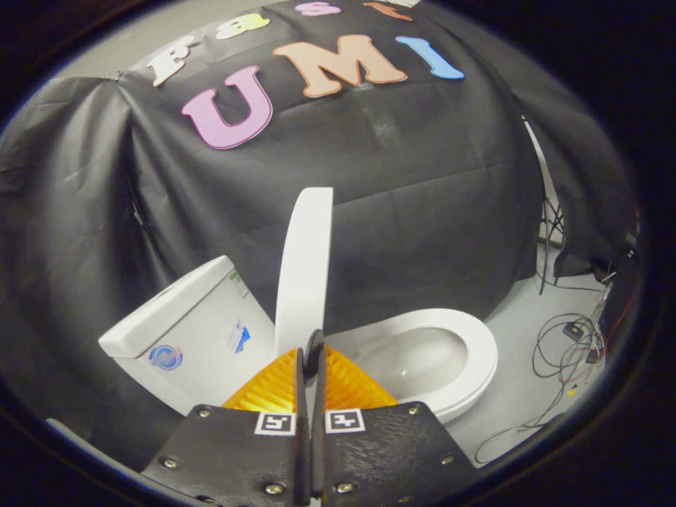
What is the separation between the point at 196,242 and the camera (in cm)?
67.5

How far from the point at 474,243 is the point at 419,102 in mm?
560

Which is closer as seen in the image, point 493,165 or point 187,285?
point 187,285

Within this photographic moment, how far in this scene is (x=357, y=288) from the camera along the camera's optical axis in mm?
781

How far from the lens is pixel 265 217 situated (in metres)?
0.70

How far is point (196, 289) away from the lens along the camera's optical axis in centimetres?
32.7

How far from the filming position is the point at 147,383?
0.609 feet

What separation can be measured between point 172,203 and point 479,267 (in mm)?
1087

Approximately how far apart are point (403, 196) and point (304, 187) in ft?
0.98

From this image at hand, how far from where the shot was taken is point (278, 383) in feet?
0.30

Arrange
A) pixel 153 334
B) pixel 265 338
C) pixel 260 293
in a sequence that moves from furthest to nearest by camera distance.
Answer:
pixel 260 293 > pixel 265 338 > pixel 153 334

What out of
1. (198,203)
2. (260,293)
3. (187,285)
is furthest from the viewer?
(260,293)

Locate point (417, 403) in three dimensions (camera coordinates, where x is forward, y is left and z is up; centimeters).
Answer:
(6.8, -3.4, -6.6)

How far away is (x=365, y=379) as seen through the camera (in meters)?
0.10

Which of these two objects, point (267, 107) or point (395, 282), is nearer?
point (267, 107)

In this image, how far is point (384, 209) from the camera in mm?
684

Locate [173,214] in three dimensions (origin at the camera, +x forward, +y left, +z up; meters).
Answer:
(0.600, 0.524, 0.154)

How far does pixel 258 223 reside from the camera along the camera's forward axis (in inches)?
27.97

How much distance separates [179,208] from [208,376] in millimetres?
629

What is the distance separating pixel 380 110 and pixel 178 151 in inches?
27.32

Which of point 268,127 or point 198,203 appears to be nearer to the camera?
point 268,127

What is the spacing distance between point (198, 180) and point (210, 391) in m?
0.72

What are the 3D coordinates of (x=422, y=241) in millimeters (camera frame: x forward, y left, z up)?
(707, -273, 47)
